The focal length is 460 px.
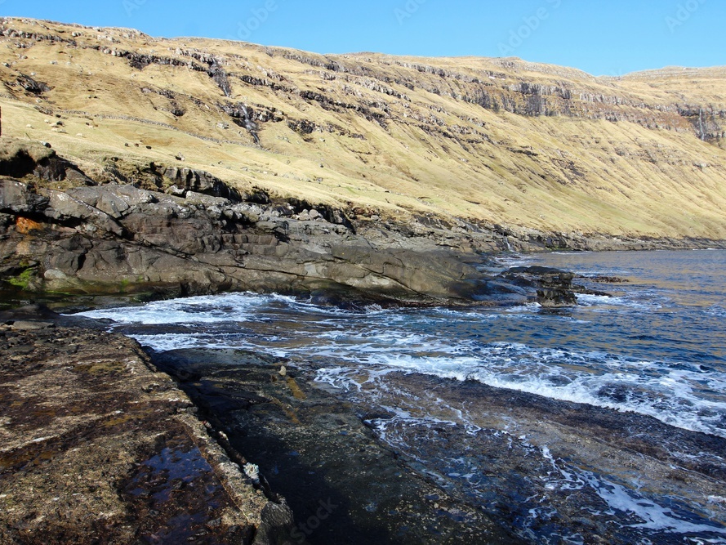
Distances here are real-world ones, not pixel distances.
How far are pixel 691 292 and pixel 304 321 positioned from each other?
2783 cm

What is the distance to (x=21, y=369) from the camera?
316 inches

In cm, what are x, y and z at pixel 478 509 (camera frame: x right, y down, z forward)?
(151, 308, 606)

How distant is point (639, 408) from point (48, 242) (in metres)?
24.1

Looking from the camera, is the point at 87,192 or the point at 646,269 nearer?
the point at 87,192

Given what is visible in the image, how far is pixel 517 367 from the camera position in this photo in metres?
13.5

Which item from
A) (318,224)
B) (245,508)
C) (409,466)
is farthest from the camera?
(318,224)

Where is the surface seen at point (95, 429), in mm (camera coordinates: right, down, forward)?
(-3452, 2025, 5958)

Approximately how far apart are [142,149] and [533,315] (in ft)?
132

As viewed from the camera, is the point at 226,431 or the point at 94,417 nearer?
the point at 94,417

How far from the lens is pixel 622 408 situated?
33.6 ft

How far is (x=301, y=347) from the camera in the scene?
14710 mm

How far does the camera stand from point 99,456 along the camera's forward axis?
17.5 ft

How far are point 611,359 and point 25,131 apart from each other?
45852 mm

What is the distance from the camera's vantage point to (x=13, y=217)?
71.1ft

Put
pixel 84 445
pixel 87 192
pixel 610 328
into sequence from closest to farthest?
pixel 84 445 → pixel 610 328 → pixel 87 192

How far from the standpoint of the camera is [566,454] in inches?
315

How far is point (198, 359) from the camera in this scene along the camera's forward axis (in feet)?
39.4

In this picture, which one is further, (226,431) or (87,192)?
(87,192)

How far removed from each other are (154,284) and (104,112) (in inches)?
2074

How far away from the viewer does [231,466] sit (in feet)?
17.2

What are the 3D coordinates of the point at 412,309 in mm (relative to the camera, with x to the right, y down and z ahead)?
(2536, 1872, 23755)

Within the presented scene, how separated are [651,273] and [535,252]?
23016mm
